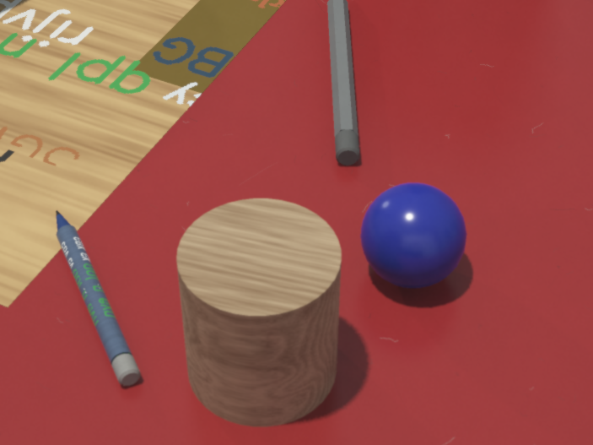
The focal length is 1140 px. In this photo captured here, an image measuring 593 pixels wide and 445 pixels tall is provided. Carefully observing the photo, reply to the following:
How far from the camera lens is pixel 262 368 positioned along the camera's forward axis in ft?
1.30

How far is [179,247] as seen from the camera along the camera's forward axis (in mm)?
401

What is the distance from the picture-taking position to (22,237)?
19.35 inches

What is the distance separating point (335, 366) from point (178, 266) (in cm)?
7.7

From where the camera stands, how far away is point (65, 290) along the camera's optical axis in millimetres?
470

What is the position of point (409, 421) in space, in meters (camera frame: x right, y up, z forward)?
(0.042, -0.074, 0.422)

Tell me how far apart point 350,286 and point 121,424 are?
112 mm

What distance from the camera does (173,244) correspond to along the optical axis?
489mm

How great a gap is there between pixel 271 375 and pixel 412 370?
0.07 metres

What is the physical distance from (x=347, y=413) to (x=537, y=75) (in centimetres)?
23.5

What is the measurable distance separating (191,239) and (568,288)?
0.17 meters

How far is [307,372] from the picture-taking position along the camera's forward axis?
0.41 meters

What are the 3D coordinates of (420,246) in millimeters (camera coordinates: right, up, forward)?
(48, -9, 442)

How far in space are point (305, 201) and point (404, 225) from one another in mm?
77

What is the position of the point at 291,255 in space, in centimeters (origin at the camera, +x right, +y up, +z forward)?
(-0.2, -1.2, 39.8)

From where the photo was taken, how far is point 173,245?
1.604ft

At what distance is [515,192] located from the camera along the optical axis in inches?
20.24

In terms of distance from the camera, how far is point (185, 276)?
39.1cm
